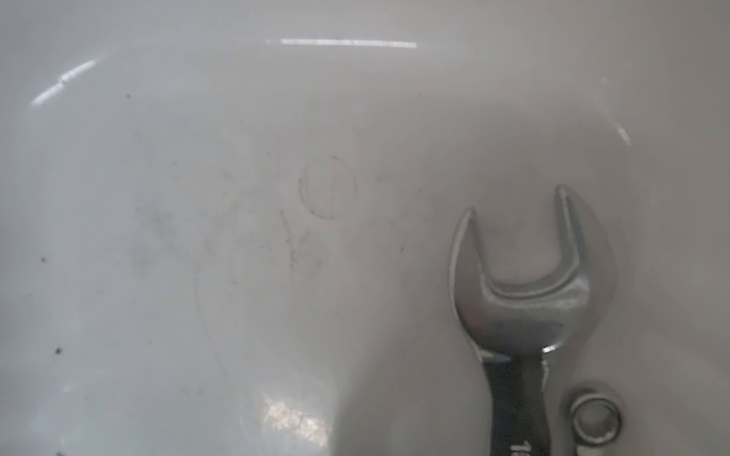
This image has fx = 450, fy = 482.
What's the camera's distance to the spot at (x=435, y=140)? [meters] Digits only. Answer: 0.089
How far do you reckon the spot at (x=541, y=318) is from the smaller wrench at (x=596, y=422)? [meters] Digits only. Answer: 0.029
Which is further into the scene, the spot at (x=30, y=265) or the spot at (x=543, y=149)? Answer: spot at (x=30, y=265)
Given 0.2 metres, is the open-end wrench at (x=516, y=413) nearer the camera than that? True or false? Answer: true
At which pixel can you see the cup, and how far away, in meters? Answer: no cup in view
